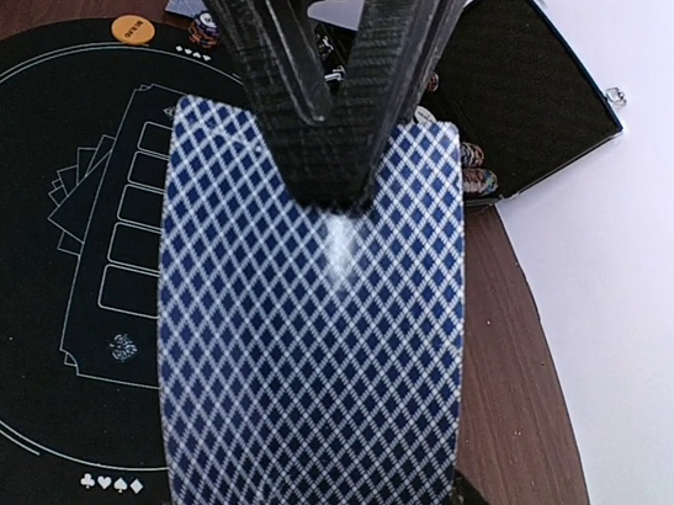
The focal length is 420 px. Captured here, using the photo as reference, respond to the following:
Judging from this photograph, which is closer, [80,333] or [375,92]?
[375,92]

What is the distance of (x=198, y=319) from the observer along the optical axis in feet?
0.210

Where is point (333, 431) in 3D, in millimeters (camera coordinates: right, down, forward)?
(0, 30, 66)

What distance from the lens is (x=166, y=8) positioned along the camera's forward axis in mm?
406

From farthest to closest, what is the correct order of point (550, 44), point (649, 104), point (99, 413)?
point (550, 44) > point (649, 104) > point (99, 413)

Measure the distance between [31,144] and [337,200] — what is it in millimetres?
319

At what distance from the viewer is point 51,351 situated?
0.730 feet

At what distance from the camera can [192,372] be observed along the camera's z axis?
0.203 ft

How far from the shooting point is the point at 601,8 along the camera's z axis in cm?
45.3

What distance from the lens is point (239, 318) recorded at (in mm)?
66

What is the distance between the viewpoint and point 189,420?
60 millimetres

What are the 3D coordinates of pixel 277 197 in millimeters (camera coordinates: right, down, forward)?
(-10, -9, 71)

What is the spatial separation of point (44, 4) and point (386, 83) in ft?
1.555

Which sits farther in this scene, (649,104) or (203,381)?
(649,104)

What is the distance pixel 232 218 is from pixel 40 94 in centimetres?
34.8

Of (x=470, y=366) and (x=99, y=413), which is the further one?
(x=470, y=366)

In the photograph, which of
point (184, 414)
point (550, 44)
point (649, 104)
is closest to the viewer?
point (184, 414)

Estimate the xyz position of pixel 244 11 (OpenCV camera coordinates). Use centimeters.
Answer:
(-1.8, -4.7, 7.0)

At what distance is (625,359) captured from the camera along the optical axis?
1.526 ft

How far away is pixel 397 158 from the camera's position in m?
0.075

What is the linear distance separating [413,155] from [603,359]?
1.874 ft

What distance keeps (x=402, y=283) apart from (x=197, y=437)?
0.043 metres

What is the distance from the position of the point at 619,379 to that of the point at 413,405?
1.865 ft
